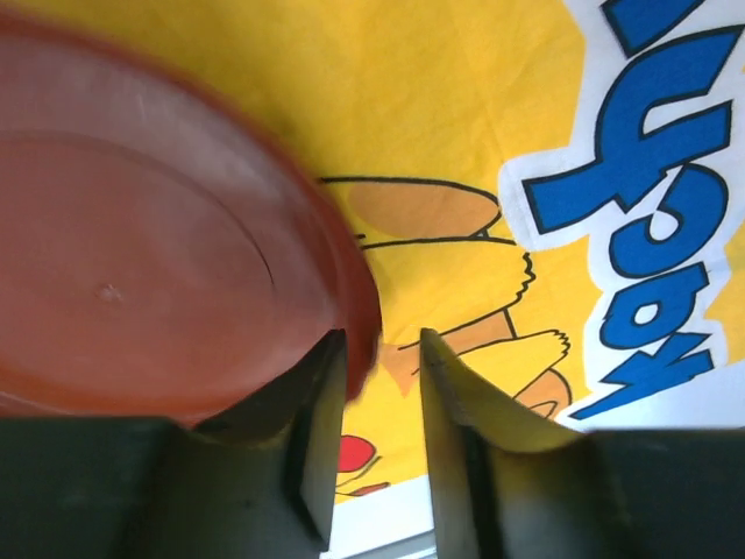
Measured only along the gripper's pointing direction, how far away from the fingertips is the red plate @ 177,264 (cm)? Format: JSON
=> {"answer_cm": 1.4}
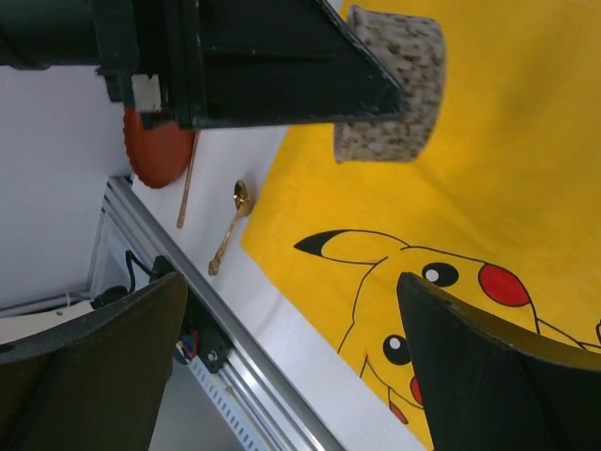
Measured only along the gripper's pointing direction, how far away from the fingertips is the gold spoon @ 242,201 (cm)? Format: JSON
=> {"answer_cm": 22.7}
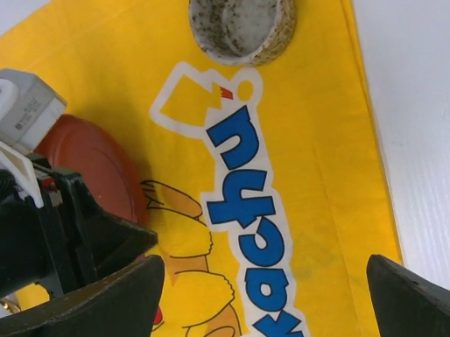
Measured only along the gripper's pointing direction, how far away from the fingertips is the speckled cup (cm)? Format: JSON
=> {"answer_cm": 19.7}
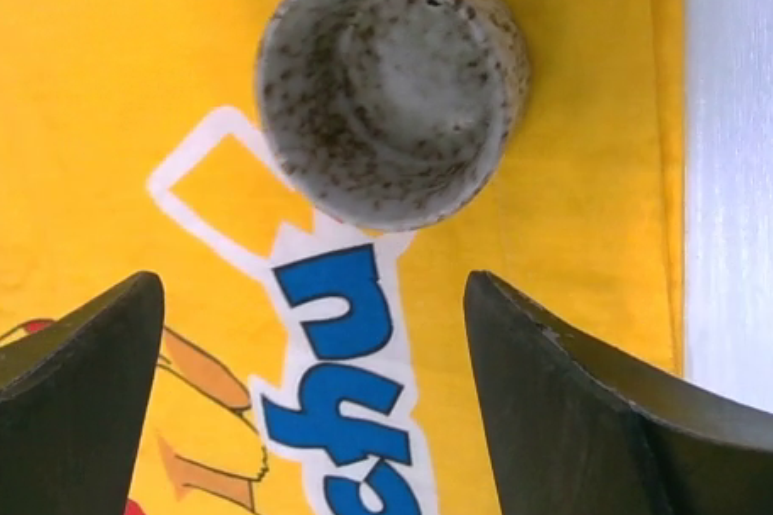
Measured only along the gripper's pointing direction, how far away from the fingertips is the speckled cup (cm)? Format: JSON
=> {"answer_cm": 7.7}
